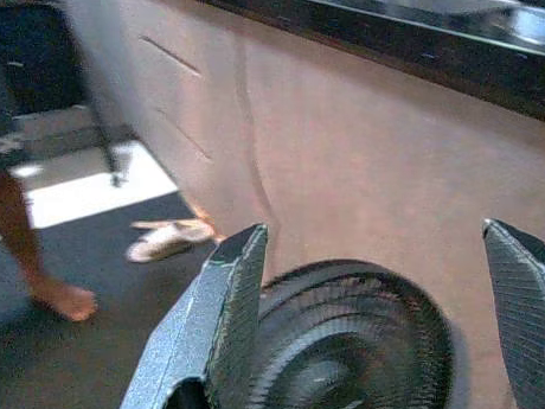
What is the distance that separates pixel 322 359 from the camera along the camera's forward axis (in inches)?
20.22

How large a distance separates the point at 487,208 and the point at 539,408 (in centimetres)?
49.4

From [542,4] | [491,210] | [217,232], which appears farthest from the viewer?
[217,232]

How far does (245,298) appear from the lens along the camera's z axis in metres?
0.088

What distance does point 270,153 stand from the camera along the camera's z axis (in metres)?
0.955

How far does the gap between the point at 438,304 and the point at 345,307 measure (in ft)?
0.671

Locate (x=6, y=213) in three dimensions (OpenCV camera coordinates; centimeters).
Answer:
(-59.9, 2.0, 113.9)

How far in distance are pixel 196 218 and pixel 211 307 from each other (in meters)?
1.428

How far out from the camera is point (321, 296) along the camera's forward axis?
506 mm

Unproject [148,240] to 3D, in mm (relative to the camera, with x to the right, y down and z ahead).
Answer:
(-345, 98, 1386)

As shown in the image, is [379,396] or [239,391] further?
[379,396]

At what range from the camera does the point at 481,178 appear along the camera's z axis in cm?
52.0

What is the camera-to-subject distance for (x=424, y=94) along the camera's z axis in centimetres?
55.4

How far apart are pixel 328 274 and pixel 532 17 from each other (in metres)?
0.325

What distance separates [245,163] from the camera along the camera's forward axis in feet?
3.512

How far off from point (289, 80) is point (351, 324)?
46.0 cm

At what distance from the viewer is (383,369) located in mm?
542

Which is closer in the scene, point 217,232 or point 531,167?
point 531,167

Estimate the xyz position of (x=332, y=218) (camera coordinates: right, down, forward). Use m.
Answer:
(0.103, 0.024, 0.825)

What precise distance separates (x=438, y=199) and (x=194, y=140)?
2.802 feet

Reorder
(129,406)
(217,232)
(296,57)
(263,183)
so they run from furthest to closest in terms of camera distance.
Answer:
(217,232), (263,183), (296,57), (129,406)

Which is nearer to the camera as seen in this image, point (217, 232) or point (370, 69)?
point (370, 69)

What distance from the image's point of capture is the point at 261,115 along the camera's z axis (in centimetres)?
94.6
